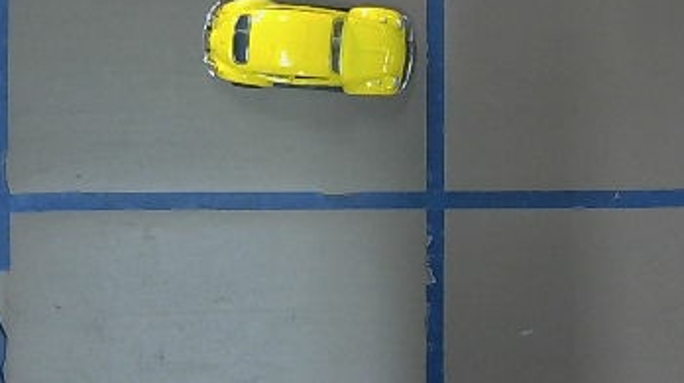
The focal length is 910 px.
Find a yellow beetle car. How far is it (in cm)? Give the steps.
Position in the image: (262, 42)
Endpoints: (206, 39), (414, 54)
Span in the image = √((414 - 206)² + (54 - 39)²) = 209 px
Real span ≈ 11.3 cm
Distance = focal length · real span / span in the image = 910 · 11.3 / 209 = 49.2 cm
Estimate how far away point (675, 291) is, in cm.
51.3
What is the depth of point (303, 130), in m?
0.51
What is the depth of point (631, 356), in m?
0.51
